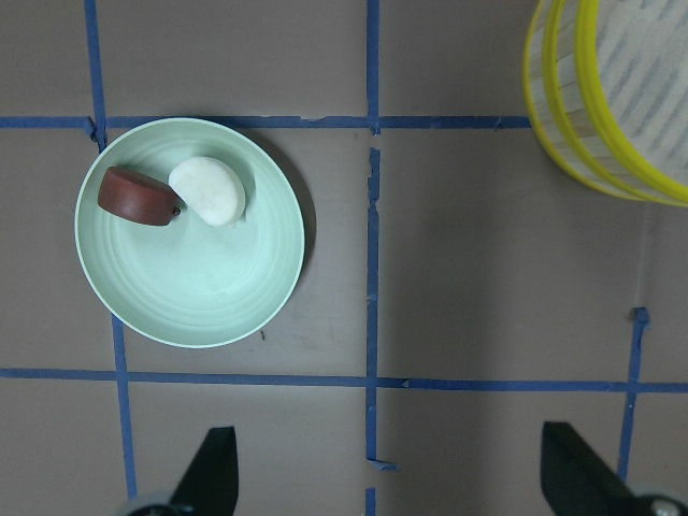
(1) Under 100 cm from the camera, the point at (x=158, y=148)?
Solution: Yes
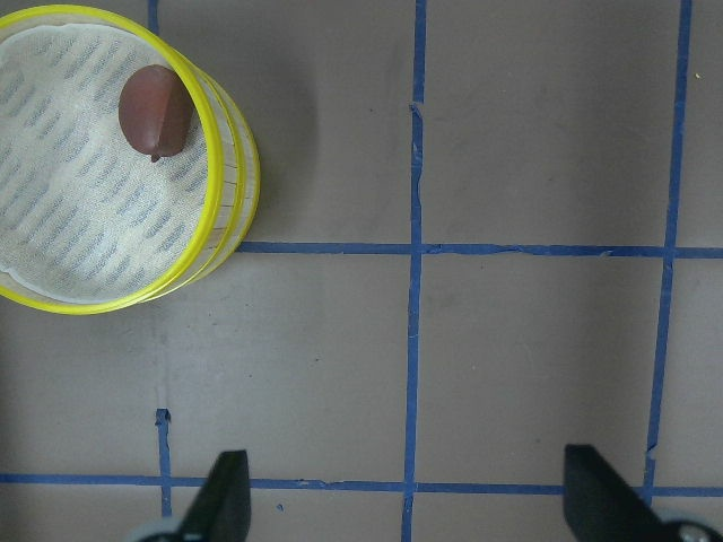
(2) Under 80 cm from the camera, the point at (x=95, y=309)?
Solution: Yes
